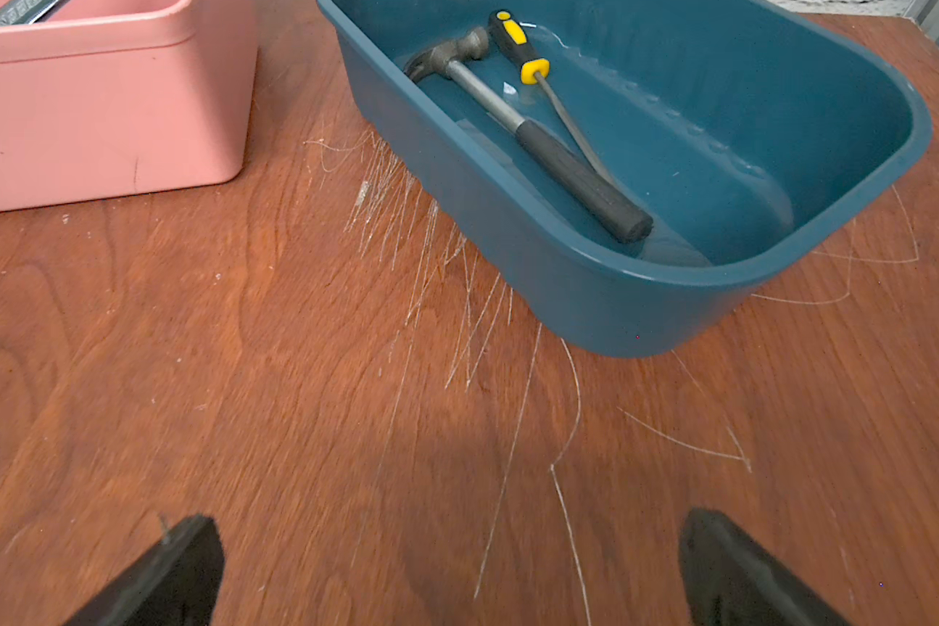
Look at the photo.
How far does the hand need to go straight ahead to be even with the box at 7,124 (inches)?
5.6 inches.
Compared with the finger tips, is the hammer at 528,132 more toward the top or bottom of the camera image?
Top.
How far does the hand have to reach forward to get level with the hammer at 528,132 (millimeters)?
188 millimeters.
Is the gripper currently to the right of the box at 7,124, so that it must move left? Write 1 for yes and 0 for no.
1
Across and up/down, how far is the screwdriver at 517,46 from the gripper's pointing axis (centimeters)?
3.2 centimeters to the right / 6.8 centimeters up.
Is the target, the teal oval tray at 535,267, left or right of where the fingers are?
Right.
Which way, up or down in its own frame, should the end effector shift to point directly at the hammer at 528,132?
Up.
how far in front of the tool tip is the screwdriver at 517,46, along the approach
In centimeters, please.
25.7 centimeters.
